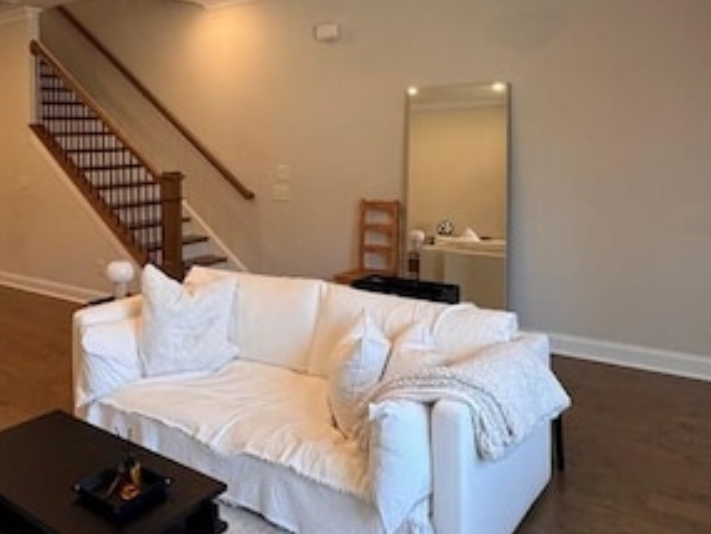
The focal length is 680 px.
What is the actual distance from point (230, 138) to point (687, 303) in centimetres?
400

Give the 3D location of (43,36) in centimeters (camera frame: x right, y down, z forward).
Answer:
(-392, -289, 764)

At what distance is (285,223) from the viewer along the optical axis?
636 cm

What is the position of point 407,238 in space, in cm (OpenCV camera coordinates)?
(38, -28, 564)

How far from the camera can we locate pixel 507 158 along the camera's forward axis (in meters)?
5.17

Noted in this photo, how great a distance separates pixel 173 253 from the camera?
5.91 m

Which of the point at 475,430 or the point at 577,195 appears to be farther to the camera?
the point at 577,195

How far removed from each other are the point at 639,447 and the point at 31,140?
598 centimetres

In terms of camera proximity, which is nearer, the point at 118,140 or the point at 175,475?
the point at 175,475

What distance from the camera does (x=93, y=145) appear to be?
7211 mm

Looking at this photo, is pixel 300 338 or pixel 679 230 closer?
pixel 300 338

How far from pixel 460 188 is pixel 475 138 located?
396mm

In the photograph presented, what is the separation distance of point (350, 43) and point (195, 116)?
2003mm

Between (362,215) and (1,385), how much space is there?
3075 millimetres

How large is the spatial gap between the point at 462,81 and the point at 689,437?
272 centimetres

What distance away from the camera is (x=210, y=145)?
672 cm

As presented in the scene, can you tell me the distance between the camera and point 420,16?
5315 mm

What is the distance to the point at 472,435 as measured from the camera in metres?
2.45

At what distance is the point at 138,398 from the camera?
312 centimetres

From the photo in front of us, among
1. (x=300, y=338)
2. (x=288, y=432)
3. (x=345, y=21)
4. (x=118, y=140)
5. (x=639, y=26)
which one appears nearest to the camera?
(x=288, y=432)

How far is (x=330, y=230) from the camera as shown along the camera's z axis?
611cm

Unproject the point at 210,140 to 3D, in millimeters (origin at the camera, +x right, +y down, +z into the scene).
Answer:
(-1505, -1314, 6709)

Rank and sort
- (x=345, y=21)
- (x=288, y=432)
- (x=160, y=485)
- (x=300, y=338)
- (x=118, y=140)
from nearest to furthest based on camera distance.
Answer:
(x=160, y=485)
(x=288, y=432)
(x=300, y=338)
(x=345, y=21)
(x=118, y=140)
